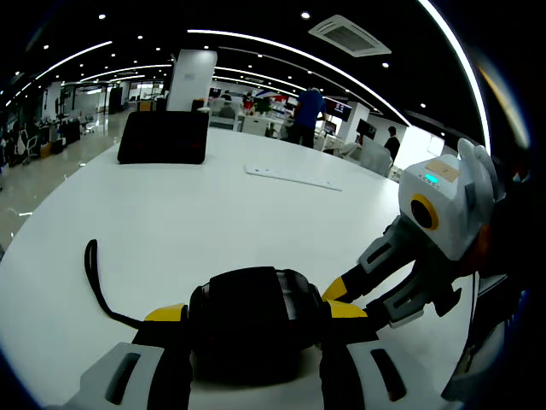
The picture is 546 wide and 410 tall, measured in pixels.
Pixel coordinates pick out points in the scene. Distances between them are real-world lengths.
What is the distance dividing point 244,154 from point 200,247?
0.417 m

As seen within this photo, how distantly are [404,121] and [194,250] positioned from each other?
690.6cm

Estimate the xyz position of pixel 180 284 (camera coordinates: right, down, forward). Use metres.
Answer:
(-0.080, 0.064, 0.157)

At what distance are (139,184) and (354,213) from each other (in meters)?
0.458

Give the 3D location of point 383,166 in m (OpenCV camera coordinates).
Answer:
(1.100, -0.472, 1.357)

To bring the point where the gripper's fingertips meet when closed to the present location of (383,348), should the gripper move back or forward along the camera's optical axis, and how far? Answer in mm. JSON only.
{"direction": "back", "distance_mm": 68}

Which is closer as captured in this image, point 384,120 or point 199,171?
point 199,171

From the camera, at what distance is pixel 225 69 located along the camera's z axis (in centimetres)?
450.6

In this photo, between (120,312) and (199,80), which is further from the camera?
(199,80)

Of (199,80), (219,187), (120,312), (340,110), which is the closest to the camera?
(120,312)

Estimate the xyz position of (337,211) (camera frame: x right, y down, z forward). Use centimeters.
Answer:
(16.2, -1.6, 37.6)

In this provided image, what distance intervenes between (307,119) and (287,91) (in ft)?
13.088

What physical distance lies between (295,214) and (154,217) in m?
0.227

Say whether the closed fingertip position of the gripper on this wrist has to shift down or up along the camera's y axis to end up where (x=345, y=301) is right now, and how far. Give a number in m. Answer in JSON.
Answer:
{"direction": "down", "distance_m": 0.022}

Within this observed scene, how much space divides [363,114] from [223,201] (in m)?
6.970

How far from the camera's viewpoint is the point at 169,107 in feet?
12.881

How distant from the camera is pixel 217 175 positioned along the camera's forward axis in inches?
14.64

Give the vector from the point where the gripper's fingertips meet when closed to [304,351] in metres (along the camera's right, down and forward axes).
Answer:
(0.034, 0.059, 0.013)

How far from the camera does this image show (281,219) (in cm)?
29.5

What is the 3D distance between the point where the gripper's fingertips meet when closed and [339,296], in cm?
7.7

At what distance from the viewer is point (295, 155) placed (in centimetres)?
73.9

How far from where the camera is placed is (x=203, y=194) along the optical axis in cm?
29.8

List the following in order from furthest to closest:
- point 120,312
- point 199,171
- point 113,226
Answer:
point 199,171, point 113,226, point 120,312

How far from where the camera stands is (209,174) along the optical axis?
367mm

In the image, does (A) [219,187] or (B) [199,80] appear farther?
(B) [199,80]

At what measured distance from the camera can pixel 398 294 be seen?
11.0cm

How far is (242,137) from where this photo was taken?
0.779 metres
